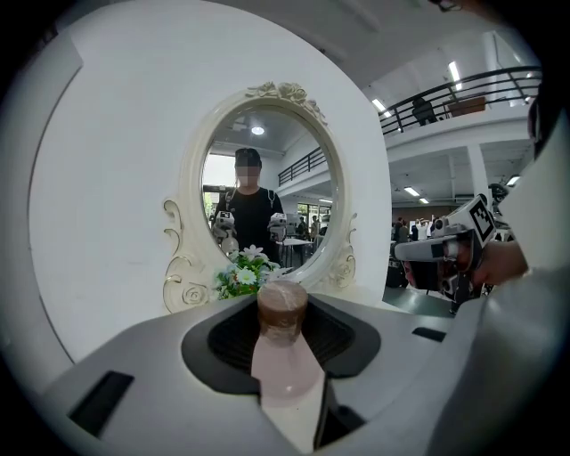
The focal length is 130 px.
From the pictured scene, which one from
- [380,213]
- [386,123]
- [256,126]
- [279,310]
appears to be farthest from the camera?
[386,123]

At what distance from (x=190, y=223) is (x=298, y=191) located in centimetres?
33.3

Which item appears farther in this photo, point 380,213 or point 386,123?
point 386,123

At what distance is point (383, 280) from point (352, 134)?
906 mm

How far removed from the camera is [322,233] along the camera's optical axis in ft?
1.603

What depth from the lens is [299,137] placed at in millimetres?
429

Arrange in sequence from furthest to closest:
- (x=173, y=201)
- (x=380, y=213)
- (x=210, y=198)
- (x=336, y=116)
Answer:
(x=380, y=213) → (x=336, y=116) → (x=210, y=198) → (x=173, y=201)

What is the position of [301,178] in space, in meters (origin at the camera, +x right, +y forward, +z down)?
(0.062, 0.444, -0.170)

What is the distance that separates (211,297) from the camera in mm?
297

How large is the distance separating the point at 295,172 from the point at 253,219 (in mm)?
213

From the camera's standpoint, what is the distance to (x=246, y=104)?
1.001 ft

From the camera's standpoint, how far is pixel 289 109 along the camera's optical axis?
1.254 ft

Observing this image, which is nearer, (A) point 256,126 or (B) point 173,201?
(B) point 173,201

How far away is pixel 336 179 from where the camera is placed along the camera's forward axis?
1.592 ft

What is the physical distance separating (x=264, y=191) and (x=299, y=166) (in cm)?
16.0

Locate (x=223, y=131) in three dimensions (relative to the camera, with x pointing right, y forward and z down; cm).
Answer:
(-16.7, 31.3, -27.3)

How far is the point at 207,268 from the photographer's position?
0.946ft

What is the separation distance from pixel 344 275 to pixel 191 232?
534 mm

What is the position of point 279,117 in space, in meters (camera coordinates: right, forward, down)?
(-0.014, 0.386, -0.382)

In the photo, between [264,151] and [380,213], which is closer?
[264,151]

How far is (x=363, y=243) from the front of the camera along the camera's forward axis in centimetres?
56.2

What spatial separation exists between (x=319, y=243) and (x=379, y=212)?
1.538 feet

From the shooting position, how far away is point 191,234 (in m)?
0.270
